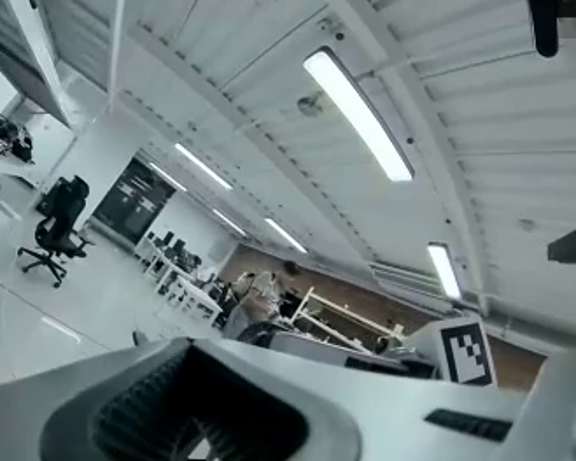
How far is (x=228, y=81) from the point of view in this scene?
8.351ft

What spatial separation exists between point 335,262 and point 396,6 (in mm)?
4500

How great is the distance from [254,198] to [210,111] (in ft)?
6.554

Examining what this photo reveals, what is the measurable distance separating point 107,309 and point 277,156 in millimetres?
2868

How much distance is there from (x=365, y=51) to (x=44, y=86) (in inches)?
76.51

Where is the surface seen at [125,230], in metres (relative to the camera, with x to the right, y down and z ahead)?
(-2.665, 0.023, 3.804)

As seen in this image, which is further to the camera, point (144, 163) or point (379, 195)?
point (144, 163)

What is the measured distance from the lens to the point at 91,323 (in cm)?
203.3

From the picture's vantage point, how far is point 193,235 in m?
4.321

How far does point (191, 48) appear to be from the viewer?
7.329ft

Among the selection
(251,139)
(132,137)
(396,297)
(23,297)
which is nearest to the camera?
(23,297)

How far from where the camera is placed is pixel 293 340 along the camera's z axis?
198 mm

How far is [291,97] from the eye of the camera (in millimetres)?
2427

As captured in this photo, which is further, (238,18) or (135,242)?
(135,242)

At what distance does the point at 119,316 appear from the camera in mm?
2673

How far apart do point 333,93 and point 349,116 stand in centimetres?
20.3

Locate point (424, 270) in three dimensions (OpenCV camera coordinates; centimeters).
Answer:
(214.4, 61.8, 424.0)

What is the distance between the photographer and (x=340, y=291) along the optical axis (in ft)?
16.795

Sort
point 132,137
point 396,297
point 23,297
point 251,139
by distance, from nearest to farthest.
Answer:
point 23,297 < point 251,139 < point 132,137 < point 396,297

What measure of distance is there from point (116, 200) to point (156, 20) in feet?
9.518

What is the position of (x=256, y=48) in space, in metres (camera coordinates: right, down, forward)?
(-0.171, -1.553, 2.003)

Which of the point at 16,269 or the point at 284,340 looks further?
the point at 16,269

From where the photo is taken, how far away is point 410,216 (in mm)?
3217
